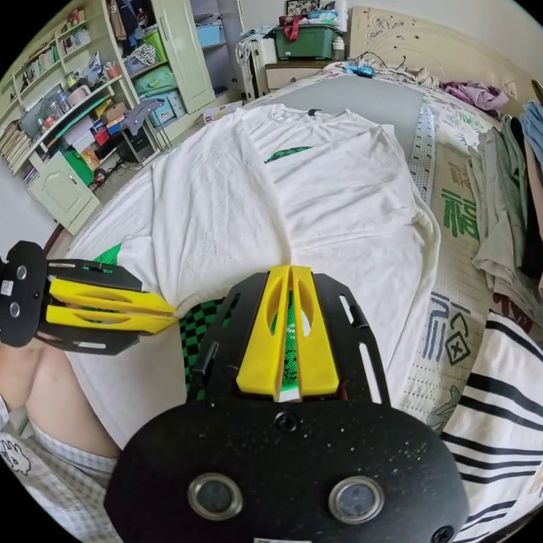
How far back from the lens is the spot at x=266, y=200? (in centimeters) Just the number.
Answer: 25.9
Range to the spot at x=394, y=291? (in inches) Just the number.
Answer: 7.3
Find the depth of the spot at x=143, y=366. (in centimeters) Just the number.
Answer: 18.9
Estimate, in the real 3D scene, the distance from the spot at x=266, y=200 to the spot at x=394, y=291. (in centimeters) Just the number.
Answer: 19.9
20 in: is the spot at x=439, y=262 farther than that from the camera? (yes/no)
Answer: no
